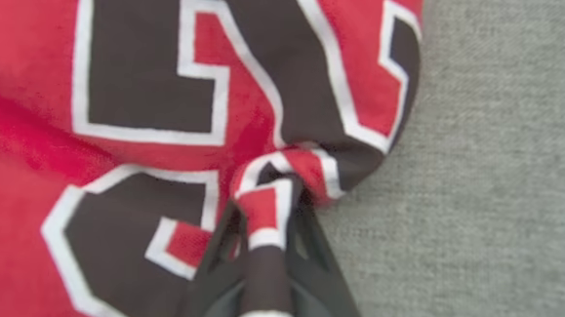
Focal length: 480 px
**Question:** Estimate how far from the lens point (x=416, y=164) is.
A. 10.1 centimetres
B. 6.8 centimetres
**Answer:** A.

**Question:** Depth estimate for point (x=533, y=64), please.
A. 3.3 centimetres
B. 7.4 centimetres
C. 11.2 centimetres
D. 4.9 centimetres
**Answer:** C.

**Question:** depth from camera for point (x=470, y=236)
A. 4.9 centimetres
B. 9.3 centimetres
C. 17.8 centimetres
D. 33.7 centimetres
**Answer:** B.

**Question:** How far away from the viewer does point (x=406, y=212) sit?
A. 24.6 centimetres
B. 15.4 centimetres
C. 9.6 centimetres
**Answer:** C.

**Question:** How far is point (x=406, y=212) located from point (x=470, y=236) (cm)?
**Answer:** 1.2 centimetres

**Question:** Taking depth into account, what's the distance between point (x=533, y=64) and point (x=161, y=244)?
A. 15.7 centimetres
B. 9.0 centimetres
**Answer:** B.

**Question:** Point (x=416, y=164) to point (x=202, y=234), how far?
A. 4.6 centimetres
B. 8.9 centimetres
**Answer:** A.

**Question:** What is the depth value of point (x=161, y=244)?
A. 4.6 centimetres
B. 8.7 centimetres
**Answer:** B.

